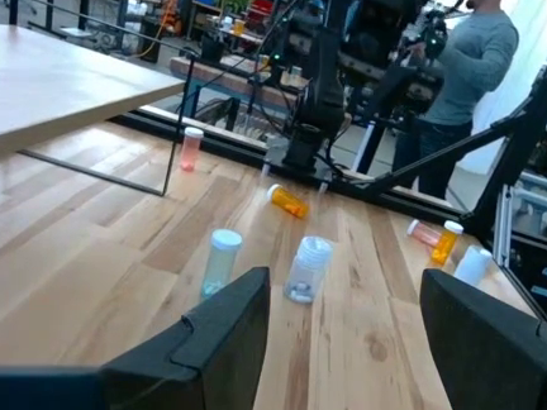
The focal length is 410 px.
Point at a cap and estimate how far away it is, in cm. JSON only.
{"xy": [227, 239], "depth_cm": 35.7}
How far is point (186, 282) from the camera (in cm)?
38.7
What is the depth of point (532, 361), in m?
0.063
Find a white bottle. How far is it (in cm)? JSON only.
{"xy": [314, 253], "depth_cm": 39.4}
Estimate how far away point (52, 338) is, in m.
0.284
